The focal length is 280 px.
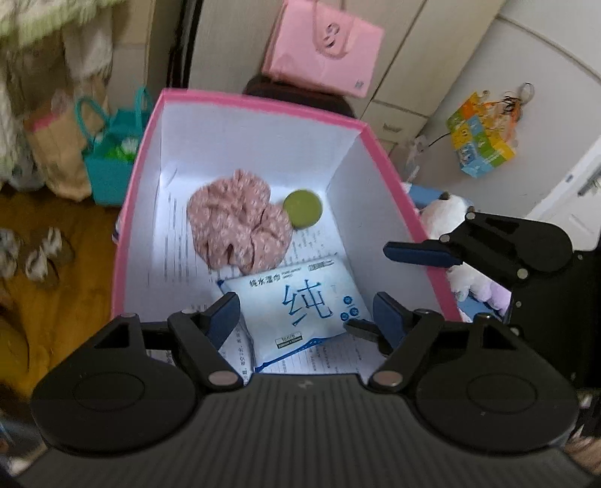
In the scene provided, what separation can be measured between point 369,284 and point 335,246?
6.1 cm

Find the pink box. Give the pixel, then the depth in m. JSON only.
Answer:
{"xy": [391, 176], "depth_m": 0.238}

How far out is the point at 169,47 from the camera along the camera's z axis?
2.713 feet

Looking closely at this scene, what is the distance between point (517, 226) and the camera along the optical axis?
14.6 centimetres

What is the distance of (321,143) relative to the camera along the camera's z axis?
0.276 m

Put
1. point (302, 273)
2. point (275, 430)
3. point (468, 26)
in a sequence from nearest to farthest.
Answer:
point (275, 430) < point (302, 273) < point (468, 26)

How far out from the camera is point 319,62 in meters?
0.699

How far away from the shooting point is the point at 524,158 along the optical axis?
696 mm

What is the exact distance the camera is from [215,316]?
11.0 cm

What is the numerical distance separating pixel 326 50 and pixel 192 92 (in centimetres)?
64.6

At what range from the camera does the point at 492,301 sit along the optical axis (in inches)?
12.75

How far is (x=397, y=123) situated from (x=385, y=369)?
1252 millimetres

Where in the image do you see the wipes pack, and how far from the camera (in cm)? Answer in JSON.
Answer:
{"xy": [301, 304], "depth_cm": 22.6}

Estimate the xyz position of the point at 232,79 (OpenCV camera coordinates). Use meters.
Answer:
(-0.234, -0.502, 0.810)

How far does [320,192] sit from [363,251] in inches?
4.07

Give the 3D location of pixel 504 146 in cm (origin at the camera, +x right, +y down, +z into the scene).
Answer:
(65.4, -27.6, 71.0)

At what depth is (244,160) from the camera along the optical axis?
0.275 meters

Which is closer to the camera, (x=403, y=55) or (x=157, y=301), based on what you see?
(x=157, y=301)

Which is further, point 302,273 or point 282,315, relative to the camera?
point 302,273
